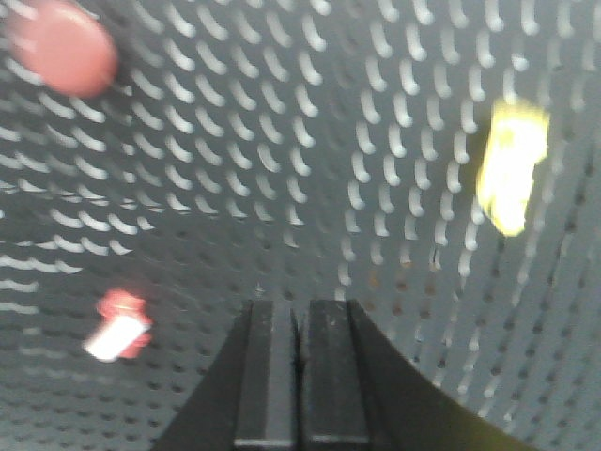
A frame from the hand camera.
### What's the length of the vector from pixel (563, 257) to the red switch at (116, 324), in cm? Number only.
25.0

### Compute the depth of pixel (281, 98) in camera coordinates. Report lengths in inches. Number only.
8.9

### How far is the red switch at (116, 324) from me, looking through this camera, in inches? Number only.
10.9

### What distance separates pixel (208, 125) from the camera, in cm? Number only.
23.4

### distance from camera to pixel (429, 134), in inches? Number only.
8.8

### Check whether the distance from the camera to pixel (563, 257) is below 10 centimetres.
no

